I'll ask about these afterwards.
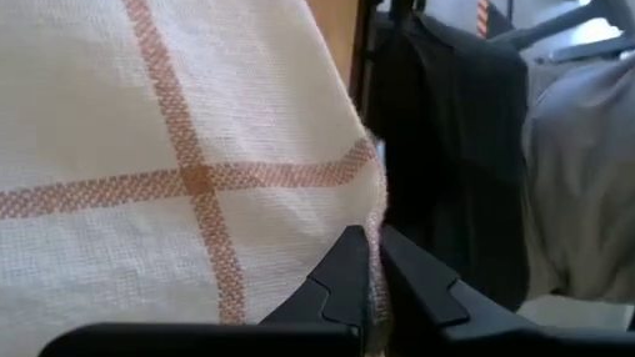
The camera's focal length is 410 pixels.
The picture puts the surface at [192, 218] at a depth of 6 in.
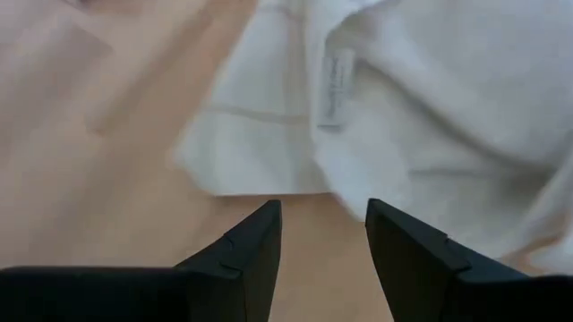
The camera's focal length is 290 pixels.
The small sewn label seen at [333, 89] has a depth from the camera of 8 in.
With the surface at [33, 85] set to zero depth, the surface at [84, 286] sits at -7 in.
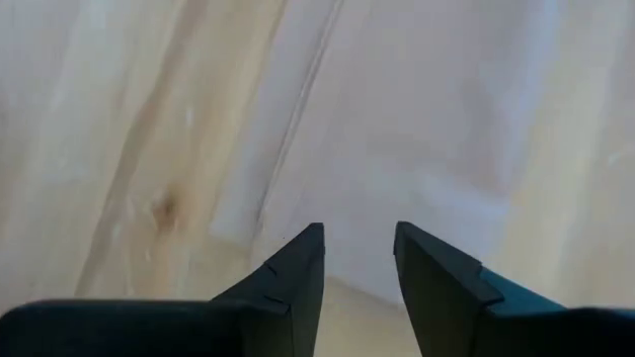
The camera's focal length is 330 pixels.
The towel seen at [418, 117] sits 6 in from the camera.
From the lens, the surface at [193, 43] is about 6 in away.
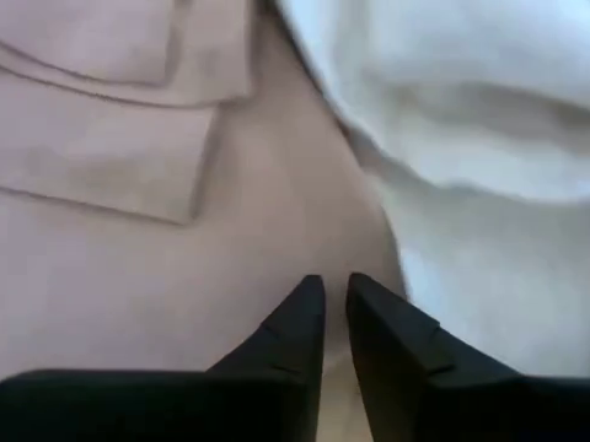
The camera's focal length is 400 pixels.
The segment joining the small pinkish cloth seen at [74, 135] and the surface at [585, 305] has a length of 6 in.
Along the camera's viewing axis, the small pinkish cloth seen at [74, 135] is 4 in out.
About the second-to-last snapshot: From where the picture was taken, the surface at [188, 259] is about 6 in away.
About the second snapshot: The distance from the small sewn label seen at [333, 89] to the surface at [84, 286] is 7 in.
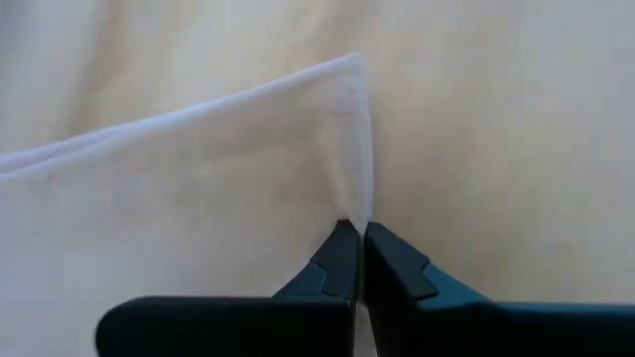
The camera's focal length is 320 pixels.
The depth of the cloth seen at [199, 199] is 5 in.
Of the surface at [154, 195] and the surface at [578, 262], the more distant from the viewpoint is the surface at [154, 195].
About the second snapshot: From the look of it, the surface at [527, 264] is 7 in from the camera.
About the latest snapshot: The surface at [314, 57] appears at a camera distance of 5 in.
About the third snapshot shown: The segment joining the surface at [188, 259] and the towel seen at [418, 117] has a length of 5 in.
